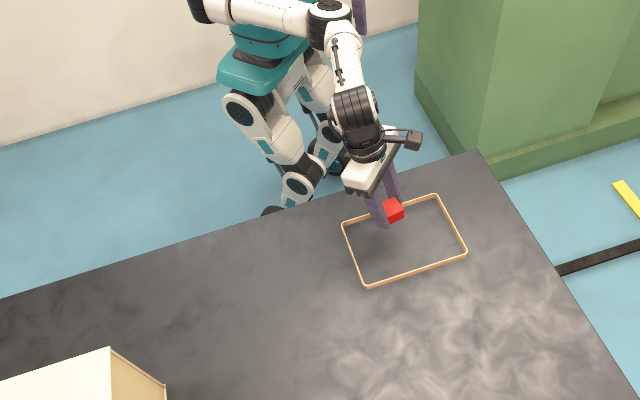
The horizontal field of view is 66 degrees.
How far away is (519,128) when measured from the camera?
1.909 metres

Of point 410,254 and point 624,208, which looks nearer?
point 410,254

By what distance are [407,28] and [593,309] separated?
5.802 ft

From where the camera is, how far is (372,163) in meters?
0.812

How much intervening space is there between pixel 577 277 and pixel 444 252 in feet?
3.644

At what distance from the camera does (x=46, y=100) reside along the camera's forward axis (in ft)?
8.371

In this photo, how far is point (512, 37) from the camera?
1.530 metres

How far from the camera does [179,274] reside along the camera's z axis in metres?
1.061

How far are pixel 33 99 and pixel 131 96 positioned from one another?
0.468m

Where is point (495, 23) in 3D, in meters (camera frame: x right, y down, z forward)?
(0.528, -0.531, 1.497)

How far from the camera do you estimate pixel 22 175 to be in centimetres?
254.8

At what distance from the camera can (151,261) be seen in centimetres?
109.0

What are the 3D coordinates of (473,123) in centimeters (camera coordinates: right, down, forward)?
(58.3, -29.1, 188.8)

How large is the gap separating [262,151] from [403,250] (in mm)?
762

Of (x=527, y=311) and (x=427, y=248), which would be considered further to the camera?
(x=427, y=248)

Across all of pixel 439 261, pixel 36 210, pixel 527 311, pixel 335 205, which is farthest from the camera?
pixel 36 210

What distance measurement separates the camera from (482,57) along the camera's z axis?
1648 mm

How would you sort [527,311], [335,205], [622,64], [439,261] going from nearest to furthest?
[527,311] < [439,261] < [335,205] < [622,64]

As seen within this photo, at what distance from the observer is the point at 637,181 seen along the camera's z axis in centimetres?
204.2

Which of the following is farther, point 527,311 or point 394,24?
point 394,24

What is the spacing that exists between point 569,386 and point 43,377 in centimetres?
83.4

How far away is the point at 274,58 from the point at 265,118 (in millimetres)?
336

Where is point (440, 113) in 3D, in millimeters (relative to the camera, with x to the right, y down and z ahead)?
(536, -384, 2210)
